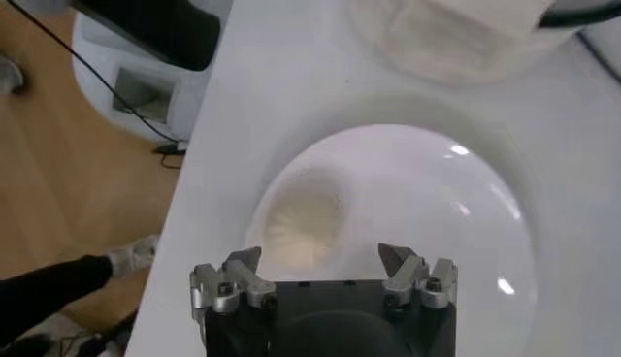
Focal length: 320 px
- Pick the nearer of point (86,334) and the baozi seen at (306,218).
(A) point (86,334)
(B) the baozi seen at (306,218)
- B
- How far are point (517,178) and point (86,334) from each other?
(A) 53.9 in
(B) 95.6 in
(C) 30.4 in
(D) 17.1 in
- A
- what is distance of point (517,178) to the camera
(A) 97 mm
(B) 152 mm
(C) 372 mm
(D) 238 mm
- C
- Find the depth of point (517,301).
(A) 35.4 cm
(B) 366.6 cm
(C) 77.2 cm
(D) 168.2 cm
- A
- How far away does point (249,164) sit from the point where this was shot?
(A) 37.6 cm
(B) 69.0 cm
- A
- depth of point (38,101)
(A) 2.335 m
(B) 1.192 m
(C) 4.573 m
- B
